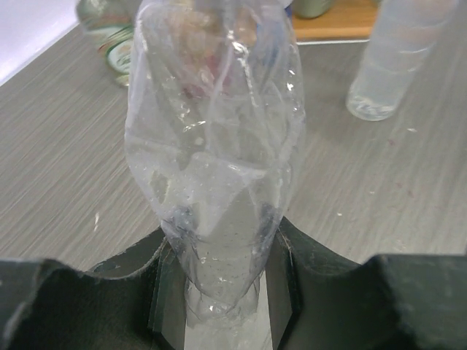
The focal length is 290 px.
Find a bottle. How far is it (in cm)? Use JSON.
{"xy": [409, 25], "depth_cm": 26.4}
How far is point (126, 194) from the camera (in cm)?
36.5
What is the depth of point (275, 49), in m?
0.088
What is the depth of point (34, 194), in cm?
37.7
